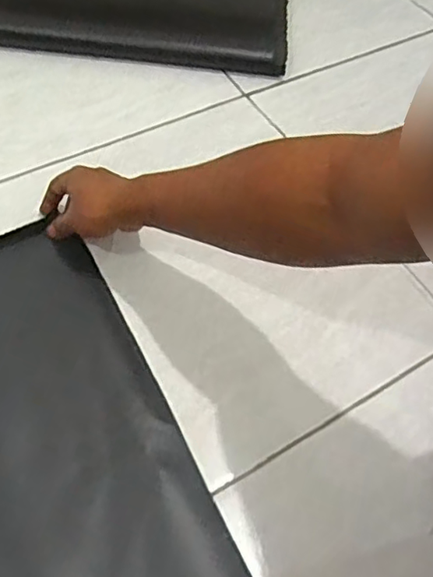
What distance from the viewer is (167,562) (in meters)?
0.489

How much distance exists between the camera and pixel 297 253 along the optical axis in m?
0.405

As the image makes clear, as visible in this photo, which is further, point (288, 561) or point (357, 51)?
point (357, 51)

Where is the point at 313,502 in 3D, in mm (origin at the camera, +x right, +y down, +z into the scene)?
(75, 161, 521)

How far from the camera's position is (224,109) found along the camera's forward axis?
0.727 meters

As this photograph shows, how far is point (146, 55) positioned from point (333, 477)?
1.853 ft

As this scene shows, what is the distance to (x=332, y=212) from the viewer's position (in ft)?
1.157

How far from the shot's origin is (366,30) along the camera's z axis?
2.894ft

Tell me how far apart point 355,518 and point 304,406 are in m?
0.090

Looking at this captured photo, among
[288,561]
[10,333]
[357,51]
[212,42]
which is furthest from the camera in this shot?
[357,51]

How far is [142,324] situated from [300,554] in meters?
0.223

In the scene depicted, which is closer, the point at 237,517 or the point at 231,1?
the point at 237,517

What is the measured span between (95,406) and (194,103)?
424mm

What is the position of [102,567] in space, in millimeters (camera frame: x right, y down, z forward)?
(-86, 195, 481)

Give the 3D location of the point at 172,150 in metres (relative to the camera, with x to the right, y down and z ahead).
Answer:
(-0.053, -0.167, 0.668)

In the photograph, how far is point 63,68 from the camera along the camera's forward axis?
750mm

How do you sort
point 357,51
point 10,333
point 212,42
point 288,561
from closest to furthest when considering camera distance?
point 288,561
point 10,333
point 212,42
point 357,51

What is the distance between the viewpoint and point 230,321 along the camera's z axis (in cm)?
59.0

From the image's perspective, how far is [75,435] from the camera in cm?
51.7

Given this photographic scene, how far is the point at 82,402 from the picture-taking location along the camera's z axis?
0.534 meters

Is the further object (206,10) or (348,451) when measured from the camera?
(206,10)

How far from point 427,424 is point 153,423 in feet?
0.785

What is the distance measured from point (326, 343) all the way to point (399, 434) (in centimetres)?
9.7
